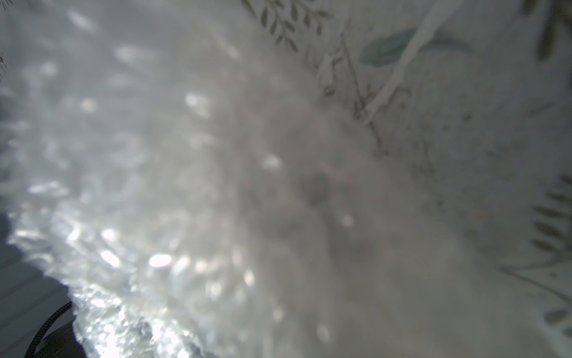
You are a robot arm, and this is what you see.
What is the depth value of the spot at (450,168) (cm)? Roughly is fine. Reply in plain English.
Depth: 6 cm.
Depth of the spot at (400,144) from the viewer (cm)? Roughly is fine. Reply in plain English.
Around 7 cm.
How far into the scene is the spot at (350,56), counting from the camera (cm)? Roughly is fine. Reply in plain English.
I'd estimate 7 cm.
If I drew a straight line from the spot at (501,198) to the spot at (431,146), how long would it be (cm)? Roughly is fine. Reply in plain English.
~2 cm
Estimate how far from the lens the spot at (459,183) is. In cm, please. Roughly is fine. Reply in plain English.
6 cm from the camera.
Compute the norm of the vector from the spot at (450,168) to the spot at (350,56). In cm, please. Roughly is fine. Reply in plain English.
Approximately 5 cm.
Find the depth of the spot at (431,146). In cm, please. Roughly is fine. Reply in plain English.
6 cm from the camera.
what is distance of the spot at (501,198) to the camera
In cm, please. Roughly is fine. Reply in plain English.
Roughly 6 cm.
